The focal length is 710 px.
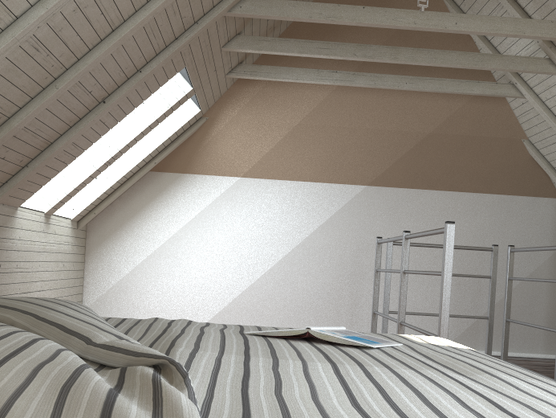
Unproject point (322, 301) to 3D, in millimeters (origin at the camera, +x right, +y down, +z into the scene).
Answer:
(353, 734, 5593)

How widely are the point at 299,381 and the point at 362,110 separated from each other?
14.9ft

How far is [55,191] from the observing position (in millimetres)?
4477

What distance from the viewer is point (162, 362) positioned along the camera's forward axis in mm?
866

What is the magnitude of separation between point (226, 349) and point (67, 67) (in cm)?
208

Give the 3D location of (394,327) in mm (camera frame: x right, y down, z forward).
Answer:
(934, 949, 5594)

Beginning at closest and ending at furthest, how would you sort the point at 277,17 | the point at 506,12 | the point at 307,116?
the point at 277,17 < the point at 506,12 < the point at 307,116

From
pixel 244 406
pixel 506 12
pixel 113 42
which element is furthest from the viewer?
pixel 506 12

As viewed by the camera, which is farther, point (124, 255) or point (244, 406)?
point (124, 255)

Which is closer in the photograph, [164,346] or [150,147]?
[164,346]

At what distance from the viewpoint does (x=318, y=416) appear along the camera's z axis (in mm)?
743

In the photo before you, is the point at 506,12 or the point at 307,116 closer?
the point at 506,12

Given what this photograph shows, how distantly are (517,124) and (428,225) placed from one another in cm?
101

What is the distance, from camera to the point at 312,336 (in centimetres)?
142

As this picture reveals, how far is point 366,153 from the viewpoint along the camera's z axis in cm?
552

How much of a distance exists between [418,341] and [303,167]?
3949mm

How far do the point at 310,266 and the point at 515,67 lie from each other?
2.17 meters

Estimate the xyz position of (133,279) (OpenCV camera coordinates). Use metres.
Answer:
(-1.14, 0.56, 5.56)

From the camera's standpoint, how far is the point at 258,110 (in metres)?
5.35

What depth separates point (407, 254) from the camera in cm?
343

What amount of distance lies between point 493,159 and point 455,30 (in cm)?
205

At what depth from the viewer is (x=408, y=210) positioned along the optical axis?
5670 mm

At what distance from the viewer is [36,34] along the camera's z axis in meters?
2.53
